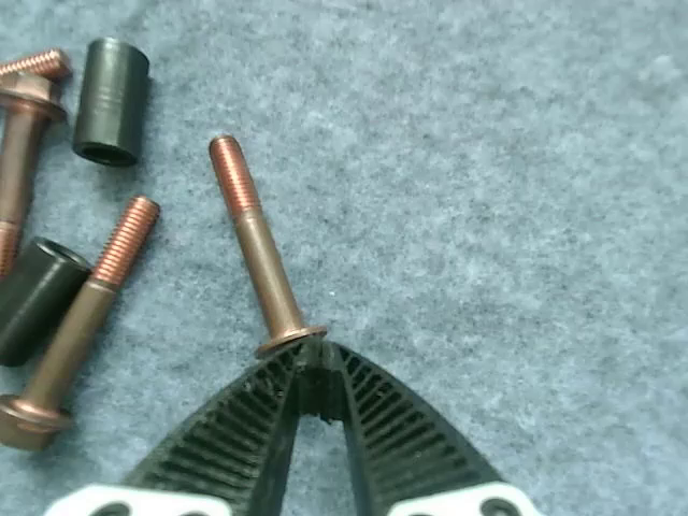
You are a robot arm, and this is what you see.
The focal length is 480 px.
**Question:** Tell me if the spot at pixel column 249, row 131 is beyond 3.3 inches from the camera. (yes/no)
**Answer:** yes

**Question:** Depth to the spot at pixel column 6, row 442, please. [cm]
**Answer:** 12.6

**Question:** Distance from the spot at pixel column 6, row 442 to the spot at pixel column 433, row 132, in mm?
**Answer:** 146

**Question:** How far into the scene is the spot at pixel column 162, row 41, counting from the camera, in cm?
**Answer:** 16.0

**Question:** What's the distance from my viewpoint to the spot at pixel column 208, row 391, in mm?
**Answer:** 141

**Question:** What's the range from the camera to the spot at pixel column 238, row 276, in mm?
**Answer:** 145

